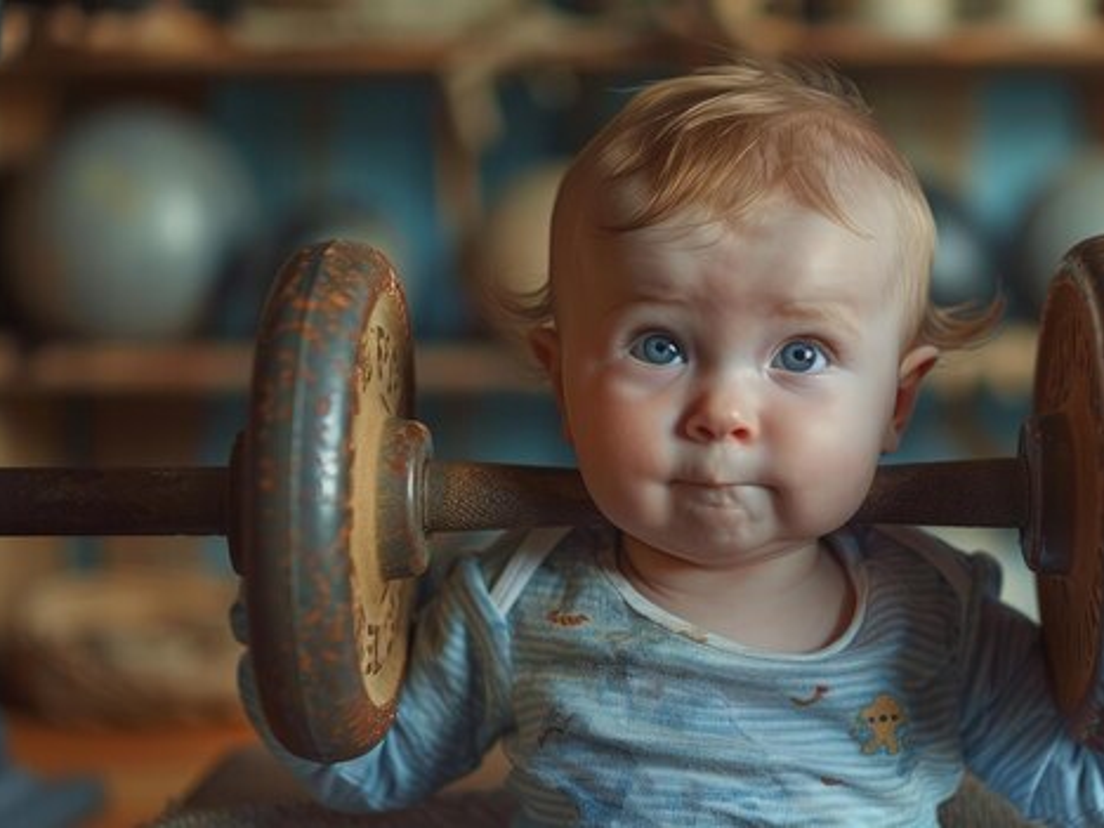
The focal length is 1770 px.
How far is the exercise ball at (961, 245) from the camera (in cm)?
220.3
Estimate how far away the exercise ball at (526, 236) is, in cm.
217.6
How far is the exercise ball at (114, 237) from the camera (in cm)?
222.3
